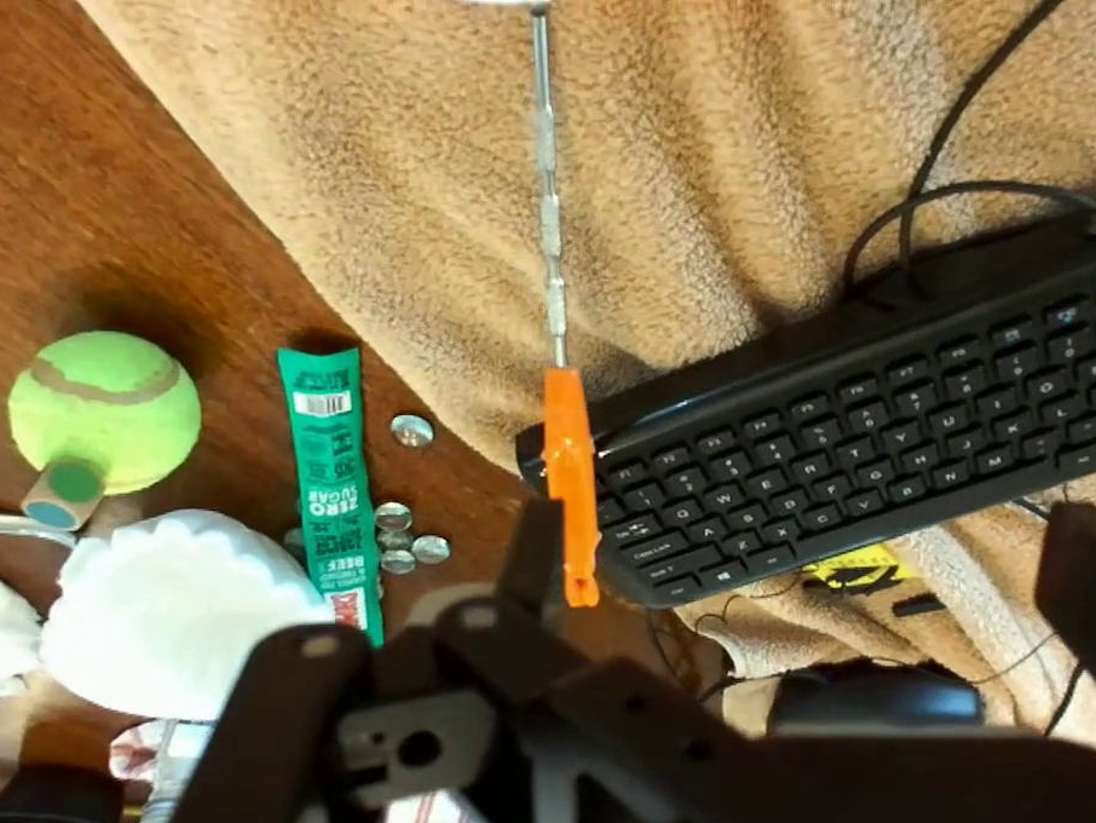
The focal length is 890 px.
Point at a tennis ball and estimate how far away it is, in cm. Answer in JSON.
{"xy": [111, 419], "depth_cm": 32.2}
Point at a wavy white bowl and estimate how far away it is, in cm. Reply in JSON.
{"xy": [177, 619], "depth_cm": 42.9}
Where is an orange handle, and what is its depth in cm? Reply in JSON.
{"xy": [572, 477], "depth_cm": 31.9}
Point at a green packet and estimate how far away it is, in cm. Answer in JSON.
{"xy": [336, 495], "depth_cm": 40.9}
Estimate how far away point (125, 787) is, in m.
0.688
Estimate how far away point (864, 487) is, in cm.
38.2
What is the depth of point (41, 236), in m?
0.325
